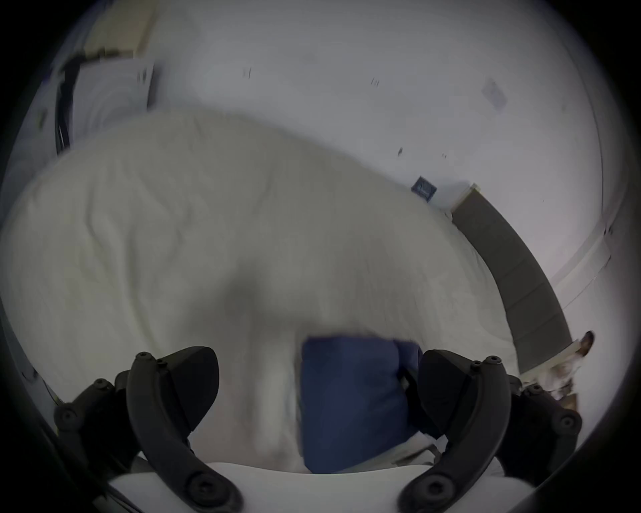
(1) Find the distance between the surface at <358, 211> and the camera.
[1] 495 millimetres
[2] 790 millimetres
Solution: 1
(2) Do you think the surface at <486, 292> or the surface at <171, 162> is closer to the camera?
[1] the surface at <171, 162>
[2] the surface at <486, 292>
Solution: 1
(3) Measure how far the surface at <383, 143> and the surface at <358, 211> are from each other.
[1] 101 millimetres
[2] 195 millimetres
[3] 380 millimetres
[4] 738 millimetres
Solution: 4
(4) please estimate depth for the surface at <393, 184>
[1] 913 millimetres
[2] 315 millimetres
[3] 536 millimetres
[4] 185 millimetres
Solution: 1
